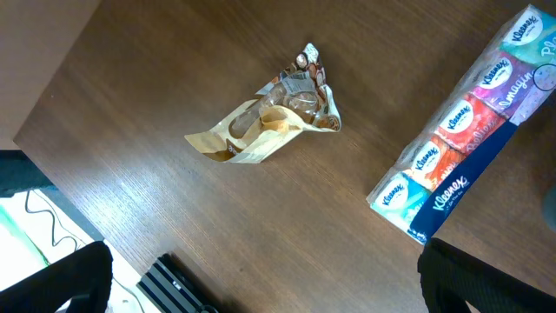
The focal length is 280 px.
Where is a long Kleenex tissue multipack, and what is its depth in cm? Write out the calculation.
Position in the image: (505, 87)
Endpoints: (447, 100), (503, 145)
Span in pixels = √((503 − 447)² + (145 − 100)²) = 72 px
True span ≈ 7.3 cm
Depth = focal length × true span ÷ span in pixels = 280 × 7.3 ÷ 72 = 28.4 cm
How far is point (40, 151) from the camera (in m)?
0.493
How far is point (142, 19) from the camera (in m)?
0.448
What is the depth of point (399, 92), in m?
0.369
